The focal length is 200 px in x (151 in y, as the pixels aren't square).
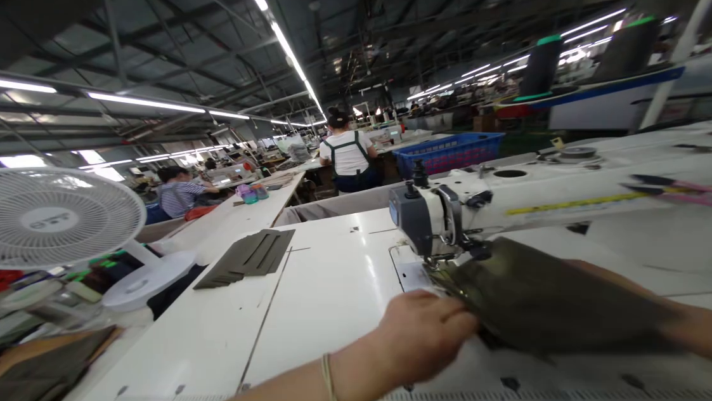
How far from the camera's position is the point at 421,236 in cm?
27.0

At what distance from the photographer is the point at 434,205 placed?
246 mm

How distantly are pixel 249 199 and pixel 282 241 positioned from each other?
2.601 feet

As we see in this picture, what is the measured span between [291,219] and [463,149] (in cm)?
134.0

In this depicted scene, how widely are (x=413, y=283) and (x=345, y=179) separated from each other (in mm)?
1362

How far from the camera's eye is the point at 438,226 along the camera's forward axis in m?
0.26

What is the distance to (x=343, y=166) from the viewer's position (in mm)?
1533

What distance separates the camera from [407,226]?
262 mm

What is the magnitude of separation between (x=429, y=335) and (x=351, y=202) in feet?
2.71

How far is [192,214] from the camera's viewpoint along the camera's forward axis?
1.23m

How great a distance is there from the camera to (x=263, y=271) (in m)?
0.45

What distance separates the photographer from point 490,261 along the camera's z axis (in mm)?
327

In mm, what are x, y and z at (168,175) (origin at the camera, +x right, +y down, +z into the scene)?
(-1868, -332, 1769)

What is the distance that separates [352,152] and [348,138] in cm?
14.4

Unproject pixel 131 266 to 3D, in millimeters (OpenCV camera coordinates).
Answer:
(-786, 310, 604)

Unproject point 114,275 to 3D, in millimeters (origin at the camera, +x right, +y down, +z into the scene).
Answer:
(-827, 343, 582)

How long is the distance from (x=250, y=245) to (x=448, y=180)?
1.885 ft

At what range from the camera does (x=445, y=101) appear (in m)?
6.49
